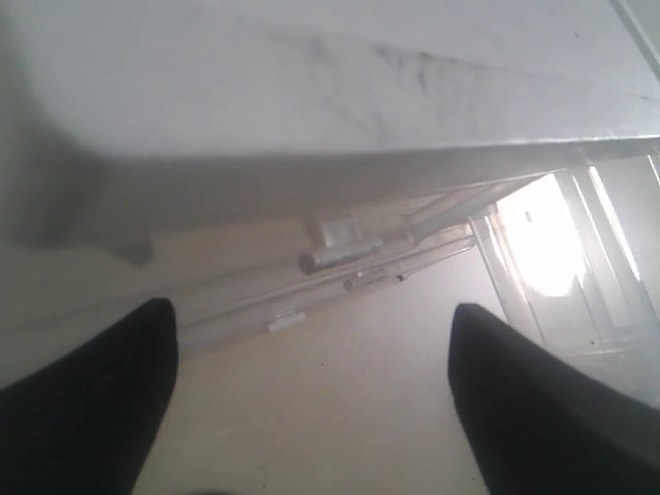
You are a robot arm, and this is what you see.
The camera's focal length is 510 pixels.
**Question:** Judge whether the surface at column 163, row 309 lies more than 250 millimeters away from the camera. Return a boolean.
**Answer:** False

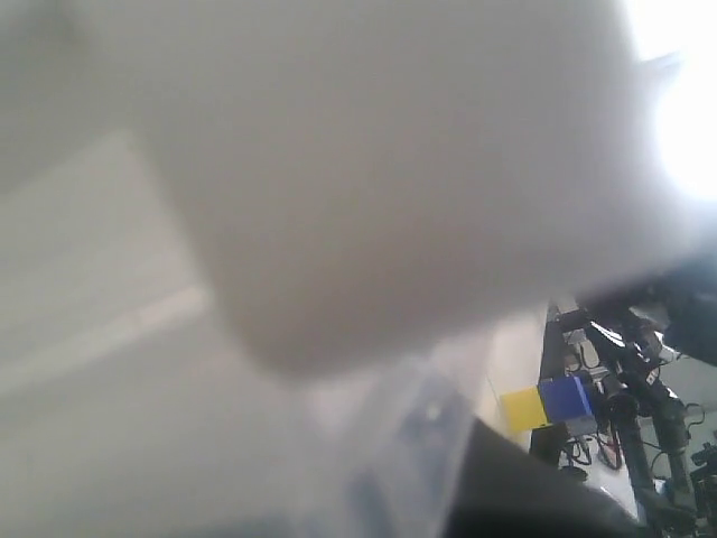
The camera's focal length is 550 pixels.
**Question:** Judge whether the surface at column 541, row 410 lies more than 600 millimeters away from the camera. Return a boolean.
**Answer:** True

